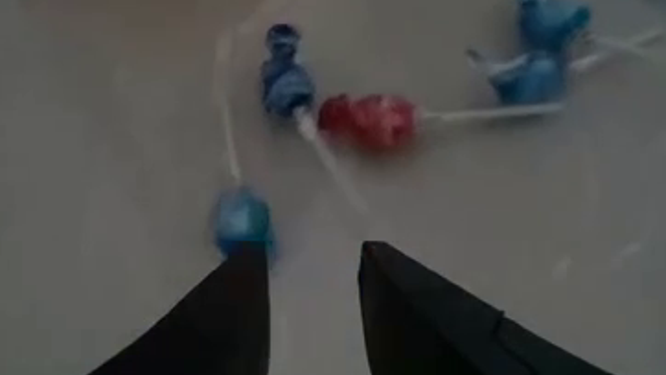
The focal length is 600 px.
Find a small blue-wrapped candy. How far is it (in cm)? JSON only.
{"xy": [243, 212], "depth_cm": 18.6}
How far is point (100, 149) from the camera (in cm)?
23.2
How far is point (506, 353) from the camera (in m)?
0.065
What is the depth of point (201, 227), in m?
0.205
